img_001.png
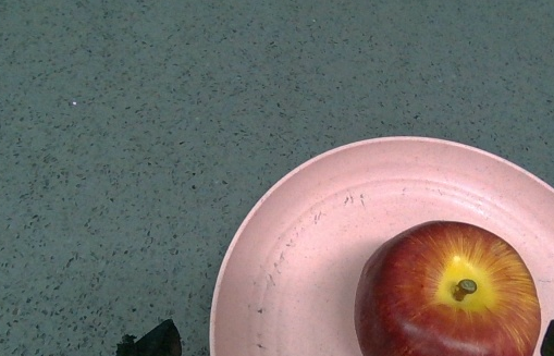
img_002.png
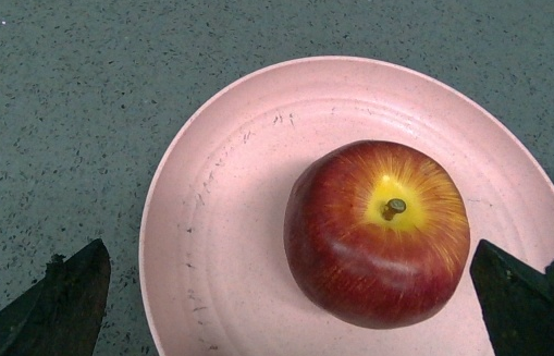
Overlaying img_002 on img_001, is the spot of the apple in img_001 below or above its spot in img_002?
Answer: below
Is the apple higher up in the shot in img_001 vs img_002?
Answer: no
